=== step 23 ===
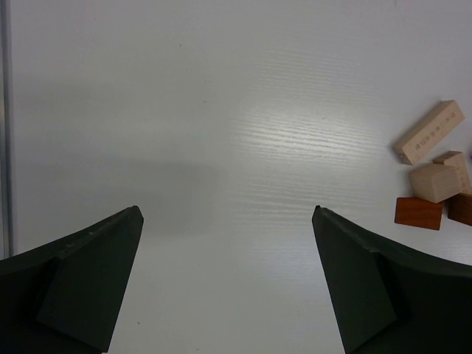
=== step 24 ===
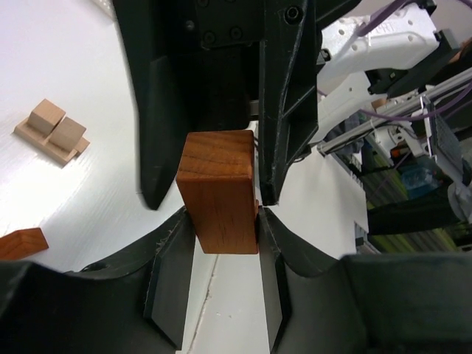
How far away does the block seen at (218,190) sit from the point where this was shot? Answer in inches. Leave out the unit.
5
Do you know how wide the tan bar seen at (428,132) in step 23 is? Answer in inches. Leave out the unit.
1
